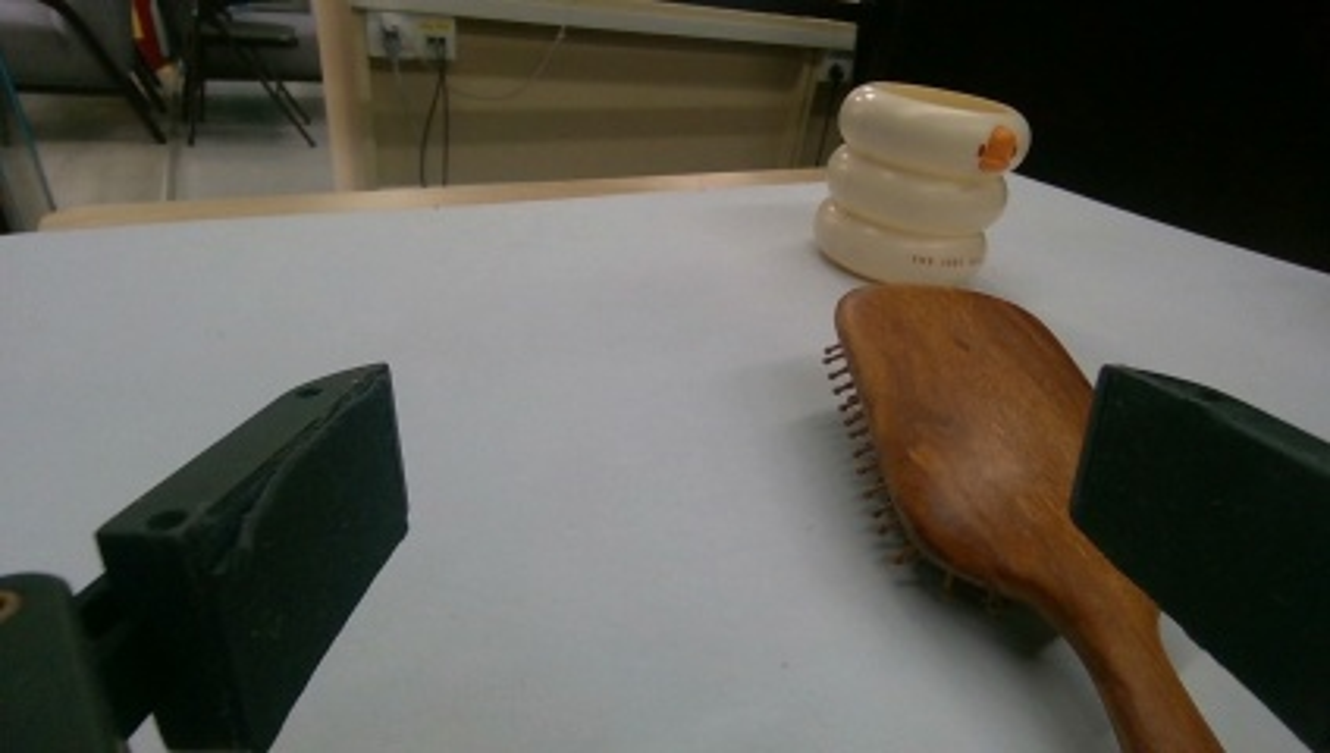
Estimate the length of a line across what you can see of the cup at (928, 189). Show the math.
Physical span ≈ 9.8 cm
Endpoints: (830, 167), (1004, 206)
Span in the image = √((1004 - 830)² + (206 - 167)²) = 178 px
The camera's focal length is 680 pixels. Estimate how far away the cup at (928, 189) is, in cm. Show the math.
Depth = focal length × physical span / span in the image = 680 × 9.8 / 178 = 37.4 cm
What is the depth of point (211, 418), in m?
0.225
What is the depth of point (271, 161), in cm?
260.5
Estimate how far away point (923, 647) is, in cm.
17.9
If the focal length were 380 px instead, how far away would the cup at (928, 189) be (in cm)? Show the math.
Depth = focal length × physical span / span in the image = 380 × 9.8 / 178 = 20.9 cm
